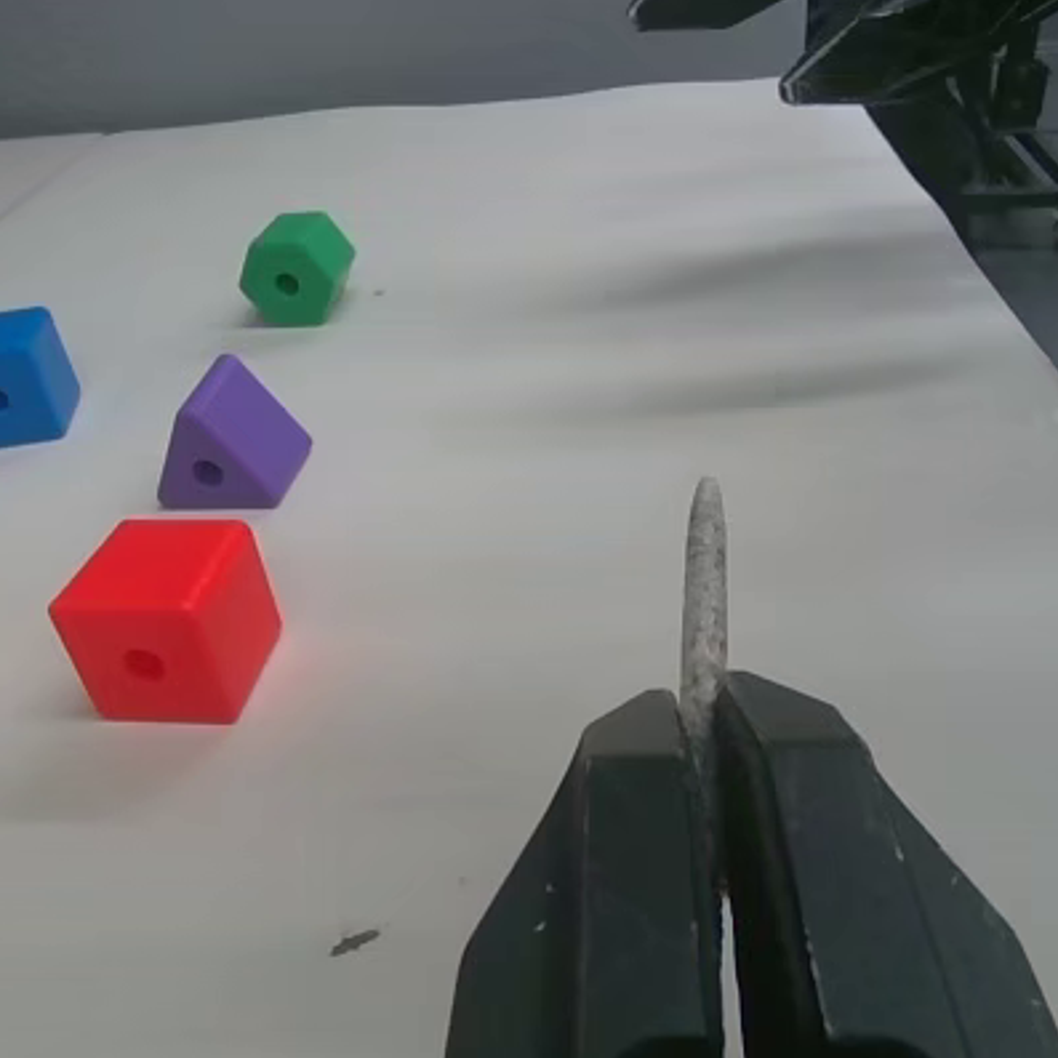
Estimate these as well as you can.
Edge to edge, the red block spans 4 centimeters.
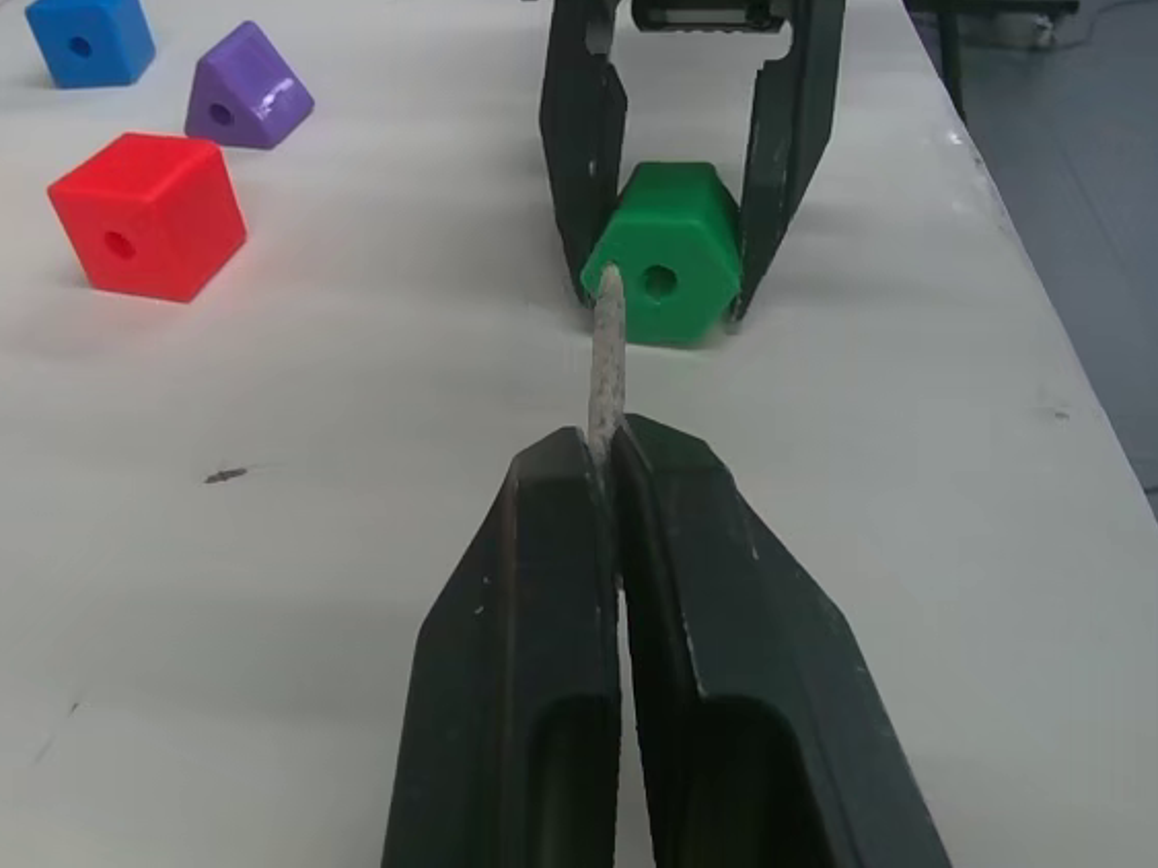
Edge to edge, the small green plastic block spans 3 centimeters.
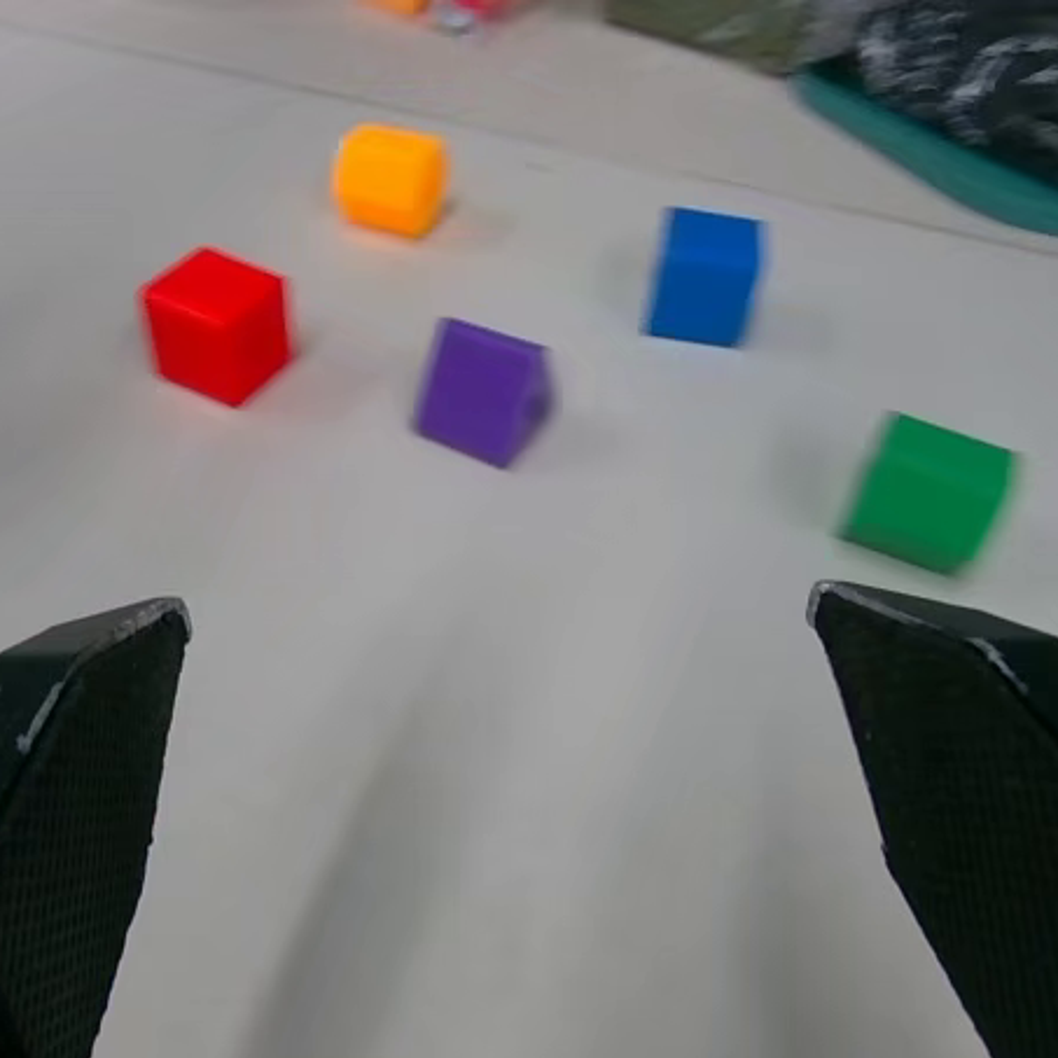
Edge to edge, the green block spans 3 centimeters.
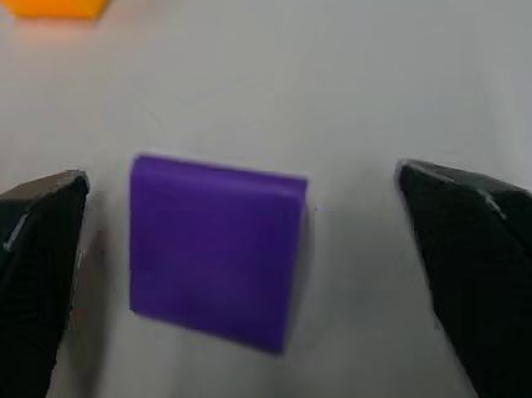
Edge to edge, the purple block spans 3 centimeters.
